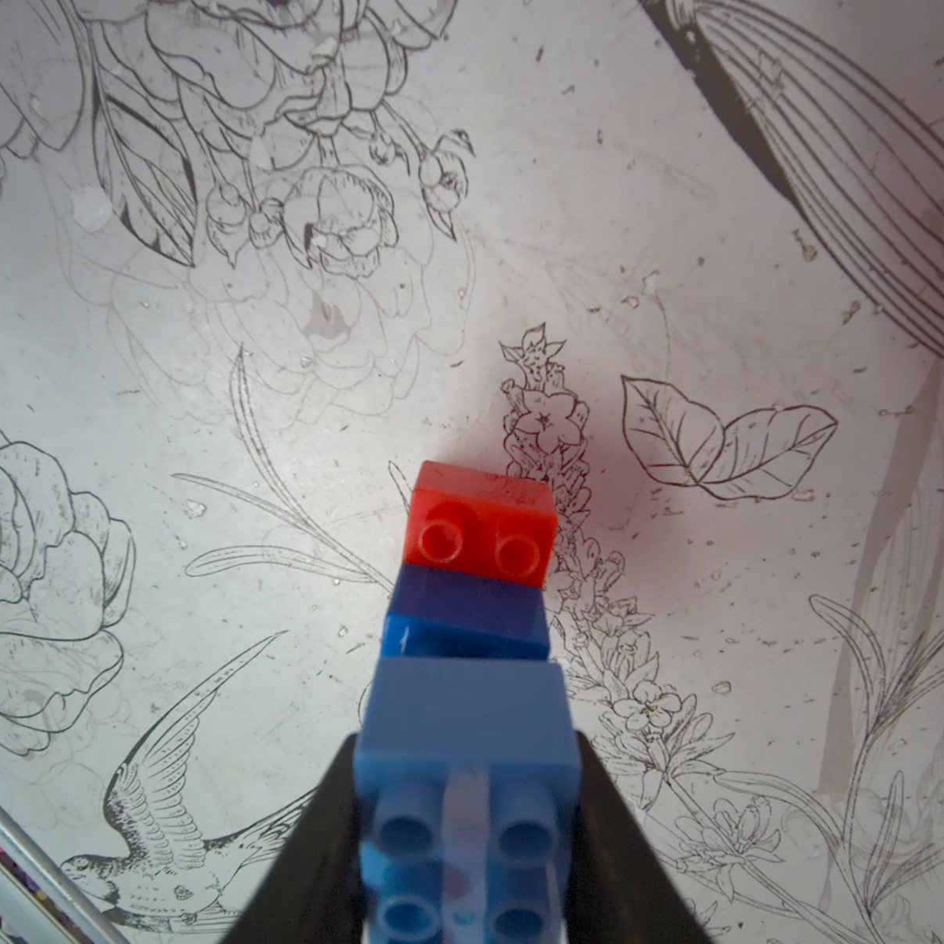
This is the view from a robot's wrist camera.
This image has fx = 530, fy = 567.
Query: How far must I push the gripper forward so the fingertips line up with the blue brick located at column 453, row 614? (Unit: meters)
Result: 0.017
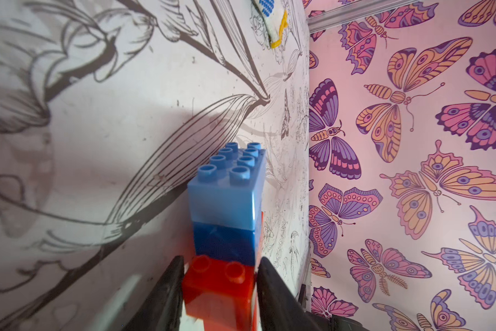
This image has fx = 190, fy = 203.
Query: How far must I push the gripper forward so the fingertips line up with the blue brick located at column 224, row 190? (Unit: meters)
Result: 0.005
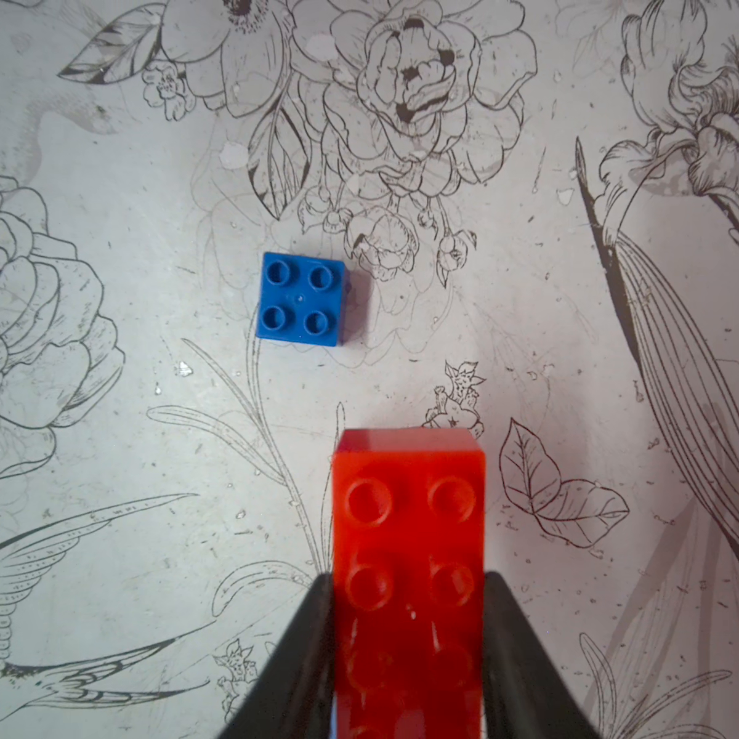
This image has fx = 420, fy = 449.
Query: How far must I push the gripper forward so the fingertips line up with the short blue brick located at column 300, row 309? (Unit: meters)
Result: 0.090
